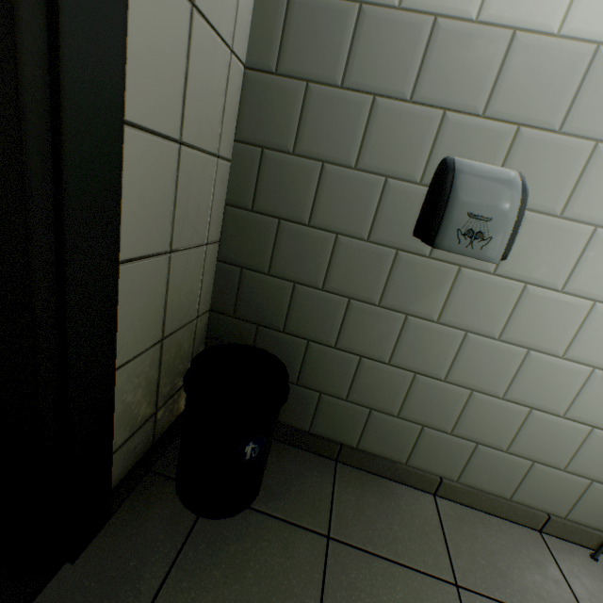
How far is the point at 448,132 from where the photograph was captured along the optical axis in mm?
1068

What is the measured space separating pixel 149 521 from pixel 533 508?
5.57 feet

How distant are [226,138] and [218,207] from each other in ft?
0.86

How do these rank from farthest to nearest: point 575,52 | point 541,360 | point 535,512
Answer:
point 535,512, point 541,360, point 575,52

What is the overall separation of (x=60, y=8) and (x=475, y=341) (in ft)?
4.92

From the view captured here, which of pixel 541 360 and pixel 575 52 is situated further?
pixel 541 360

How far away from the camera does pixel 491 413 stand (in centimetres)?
134

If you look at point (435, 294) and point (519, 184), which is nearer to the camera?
point (519, 184)

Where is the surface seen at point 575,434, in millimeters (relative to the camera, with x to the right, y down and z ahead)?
(1173, 571, 1292)

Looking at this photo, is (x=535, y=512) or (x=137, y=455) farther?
(x=535, y=512)

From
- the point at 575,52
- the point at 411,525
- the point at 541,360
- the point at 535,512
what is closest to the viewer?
the point at 575,52

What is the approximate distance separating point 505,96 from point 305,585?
178 cm

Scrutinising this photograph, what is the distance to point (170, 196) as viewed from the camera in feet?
3.02

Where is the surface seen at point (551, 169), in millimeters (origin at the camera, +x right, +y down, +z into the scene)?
(865, -457, 1042)

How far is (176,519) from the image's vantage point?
3.67ft

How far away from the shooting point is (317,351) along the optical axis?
55.6 inches

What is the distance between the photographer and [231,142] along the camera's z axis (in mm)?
1198

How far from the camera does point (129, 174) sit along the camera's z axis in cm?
74

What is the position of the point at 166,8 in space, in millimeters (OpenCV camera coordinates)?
(-318, -690, 709)

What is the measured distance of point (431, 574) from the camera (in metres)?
1.15

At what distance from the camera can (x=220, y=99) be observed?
103 cm

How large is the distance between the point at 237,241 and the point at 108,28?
0.81 meters

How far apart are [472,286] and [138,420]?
1376mm
